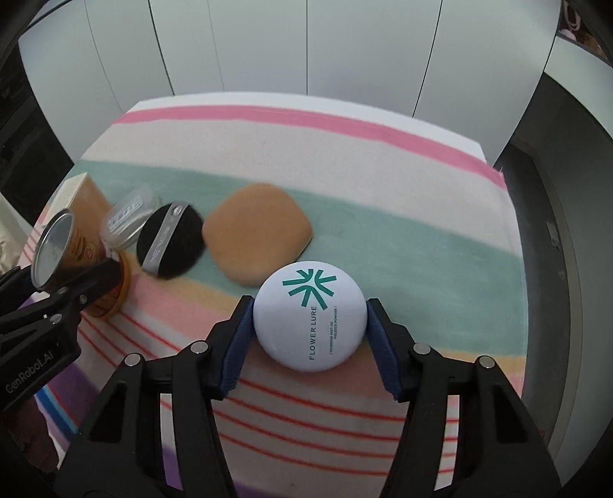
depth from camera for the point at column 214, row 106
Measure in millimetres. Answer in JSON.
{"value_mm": 240}
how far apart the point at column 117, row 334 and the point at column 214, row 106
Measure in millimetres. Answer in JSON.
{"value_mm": 262}
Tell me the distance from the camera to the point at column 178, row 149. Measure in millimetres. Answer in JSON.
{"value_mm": 199}
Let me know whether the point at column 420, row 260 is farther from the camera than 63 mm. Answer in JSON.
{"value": true}
